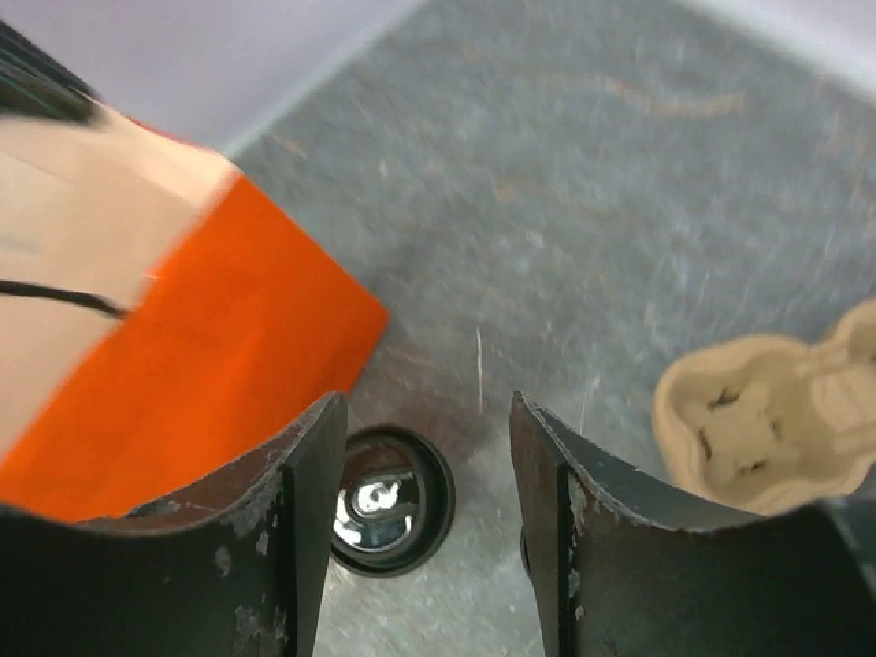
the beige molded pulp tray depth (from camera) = 13.7 inches
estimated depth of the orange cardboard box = 8.8 inches
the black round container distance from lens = 11.9 inches
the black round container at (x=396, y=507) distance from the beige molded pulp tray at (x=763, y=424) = 9.6 inches
